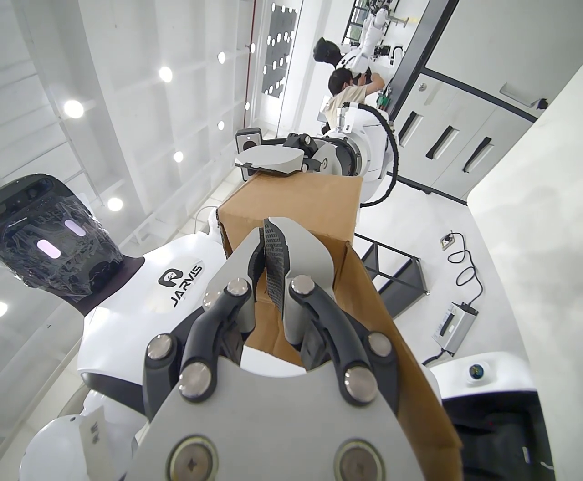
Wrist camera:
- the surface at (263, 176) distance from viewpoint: 0.17 m
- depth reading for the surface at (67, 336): 3.82 m
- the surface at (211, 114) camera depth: 5.57 m
